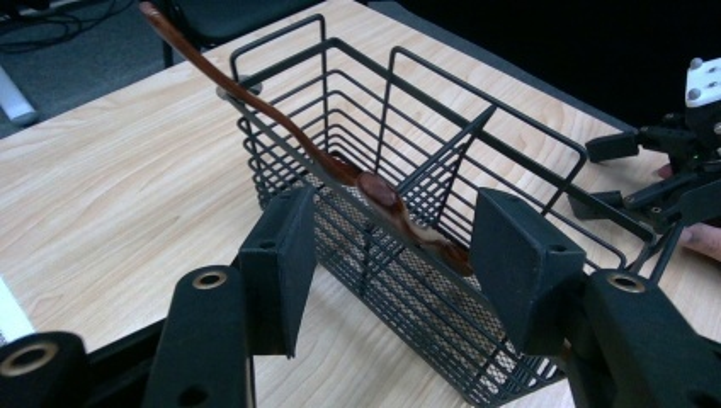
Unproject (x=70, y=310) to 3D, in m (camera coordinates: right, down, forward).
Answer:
(-0.197, 0.072, 0.248)

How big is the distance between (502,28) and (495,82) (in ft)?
3.425

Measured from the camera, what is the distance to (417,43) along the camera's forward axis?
481mm

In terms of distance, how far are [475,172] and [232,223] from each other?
0.729 ft

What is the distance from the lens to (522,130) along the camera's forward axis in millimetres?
390

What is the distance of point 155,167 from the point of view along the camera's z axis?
1.074ft

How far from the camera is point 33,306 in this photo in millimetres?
248

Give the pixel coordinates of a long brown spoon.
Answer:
(380, 191)

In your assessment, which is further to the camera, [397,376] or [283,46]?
[283,46]

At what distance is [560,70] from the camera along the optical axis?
1.235 m

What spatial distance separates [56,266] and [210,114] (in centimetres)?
18.6

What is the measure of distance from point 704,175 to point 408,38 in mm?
352

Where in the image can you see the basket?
(488, 101)

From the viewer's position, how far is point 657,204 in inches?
10.62

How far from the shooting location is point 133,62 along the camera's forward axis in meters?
1.414

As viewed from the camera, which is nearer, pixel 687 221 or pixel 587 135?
pixel 687 221

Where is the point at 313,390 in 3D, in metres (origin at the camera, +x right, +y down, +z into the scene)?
(-0.029, 0.115, 0.228)

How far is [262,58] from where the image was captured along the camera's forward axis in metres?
0.439

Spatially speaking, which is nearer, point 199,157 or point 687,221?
point 687,221
